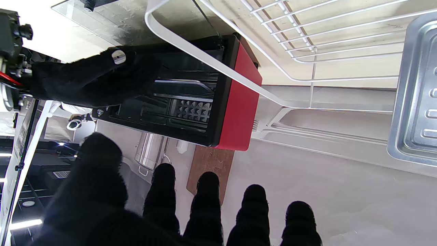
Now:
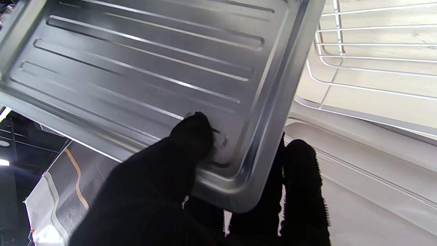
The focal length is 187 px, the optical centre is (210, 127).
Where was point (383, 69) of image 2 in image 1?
[358, 56]
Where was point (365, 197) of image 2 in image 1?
[378, 166]
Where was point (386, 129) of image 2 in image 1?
[379, 94]
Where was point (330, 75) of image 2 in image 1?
[309, 71]
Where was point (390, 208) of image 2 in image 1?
[404, 170]
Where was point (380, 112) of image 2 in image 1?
[368, 86]
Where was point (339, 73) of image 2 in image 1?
[317, 67]
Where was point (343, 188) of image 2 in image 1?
[355, 164]
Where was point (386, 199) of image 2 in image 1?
[398, 162]
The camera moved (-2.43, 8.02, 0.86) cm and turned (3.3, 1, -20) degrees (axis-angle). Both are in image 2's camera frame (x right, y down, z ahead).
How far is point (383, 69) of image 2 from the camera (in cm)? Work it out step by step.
In image 1: (358, 56)
Lens distortion: small
Without the rotation = (358, 56) rotated by (-3.3, -1, 20) degrees = (364, 121)
Parallax in y = 121 − 69 = 52 px
Pixels from centre = 121 − 127 = -6 px
Depth = (focal length × move down − pixels from centre × move ahead) ÷ parallax = (187 × 8.02 − (-6) × 0.86) ÷ 52 = (1499.74 − (-5.16)) ÷ 52 = 1504.9 ÷ 52 = 28.9 cm
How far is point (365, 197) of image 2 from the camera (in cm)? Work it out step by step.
In image 1: (378, 166)
Lens distortion: small
Without the rotation = (378, 166) rotated by (-3.3, -1, 20) degrees = (351, 232)
Parallax in y = 232 − 197 = 35 px
Pixels from centre = 232 − 127 = 105 px
Depth = (focal length × move down − pixels from centre × move ahead) ÷ parallax = (187 × 8.02 − 105 × 0.86) ÷ 35 = (1499.74 − 90.3) ÷ 35 = 1409.44 ÷ 35 = 40.3 cm
